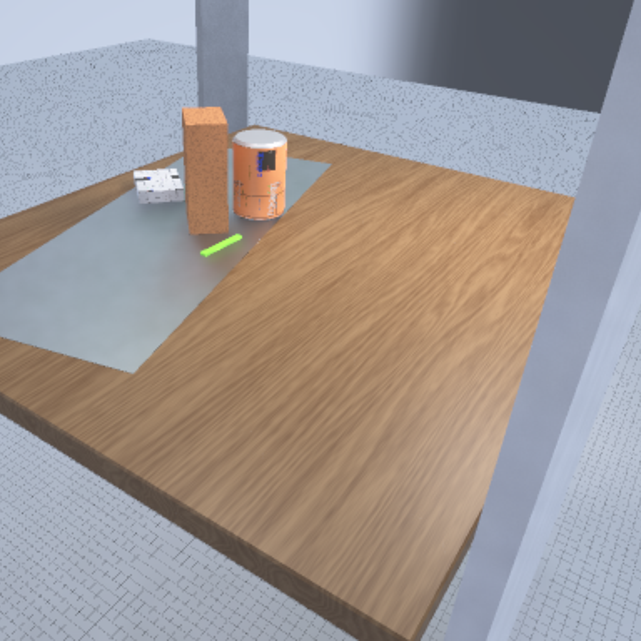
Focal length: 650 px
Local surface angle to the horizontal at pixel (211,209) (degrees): 90
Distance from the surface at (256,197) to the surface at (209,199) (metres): 0.074
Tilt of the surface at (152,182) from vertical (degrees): 89
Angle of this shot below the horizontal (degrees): 32
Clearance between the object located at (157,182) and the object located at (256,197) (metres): 0.079
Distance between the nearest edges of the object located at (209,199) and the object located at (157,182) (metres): 0.042
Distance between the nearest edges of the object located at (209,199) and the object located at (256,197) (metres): 0.015
